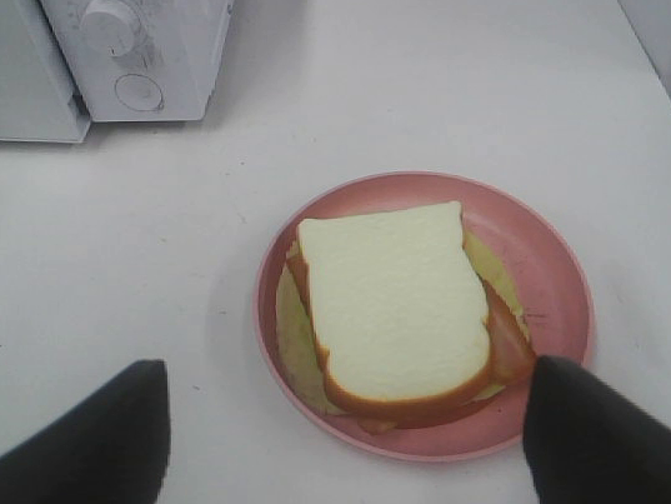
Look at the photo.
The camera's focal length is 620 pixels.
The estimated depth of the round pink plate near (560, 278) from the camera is 15.6 inches.
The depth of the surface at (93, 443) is 3.5 inches.
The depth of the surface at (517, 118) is 20.6 inches.
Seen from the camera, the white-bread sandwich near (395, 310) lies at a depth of 13.7 inches.
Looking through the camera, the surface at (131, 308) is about 16.4 inches away.
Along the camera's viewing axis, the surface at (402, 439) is 13.6 inches out.
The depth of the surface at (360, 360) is 13.0 inches.
